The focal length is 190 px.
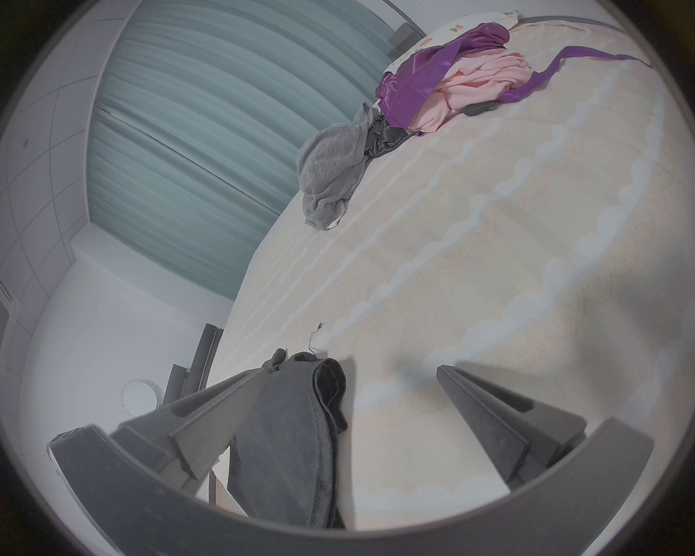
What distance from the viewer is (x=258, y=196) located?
4.780 ft

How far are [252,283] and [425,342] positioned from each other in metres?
0.813

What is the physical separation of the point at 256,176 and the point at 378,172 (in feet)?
4.785

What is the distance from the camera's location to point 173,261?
1835mm

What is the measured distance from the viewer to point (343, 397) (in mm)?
145

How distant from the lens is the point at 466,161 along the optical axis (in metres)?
0.149

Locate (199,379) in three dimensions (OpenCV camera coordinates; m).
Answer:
(-1.691, 1.159, 1.639)

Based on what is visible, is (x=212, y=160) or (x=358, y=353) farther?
(x=212, y=160)

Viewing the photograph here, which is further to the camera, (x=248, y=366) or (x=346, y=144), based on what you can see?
(x=248, y=366)

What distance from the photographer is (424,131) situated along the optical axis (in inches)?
9.33

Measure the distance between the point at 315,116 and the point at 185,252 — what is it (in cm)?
199.5

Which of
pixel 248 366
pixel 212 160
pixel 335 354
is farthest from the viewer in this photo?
pixel 212 160

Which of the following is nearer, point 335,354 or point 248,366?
point 335,354

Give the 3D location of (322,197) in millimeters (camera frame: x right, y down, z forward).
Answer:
(-43, -144, 316)

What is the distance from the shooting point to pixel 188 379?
1554 millimetres

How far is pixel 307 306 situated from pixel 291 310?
0.052 meters

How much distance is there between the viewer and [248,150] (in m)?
1.172

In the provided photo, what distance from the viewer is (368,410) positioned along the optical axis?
0.122 metres

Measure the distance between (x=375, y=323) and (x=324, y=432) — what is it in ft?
0.324

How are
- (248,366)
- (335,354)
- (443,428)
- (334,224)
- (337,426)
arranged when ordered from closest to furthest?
1. (443,428)
2. (337,426)
3. (335,354)
4. (334,224)
5. (248,366)

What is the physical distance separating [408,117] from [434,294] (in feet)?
0.916

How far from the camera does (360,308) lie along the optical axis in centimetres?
18.0

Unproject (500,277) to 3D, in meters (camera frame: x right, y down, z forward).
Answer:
(0.092, -0.001, 0.094)
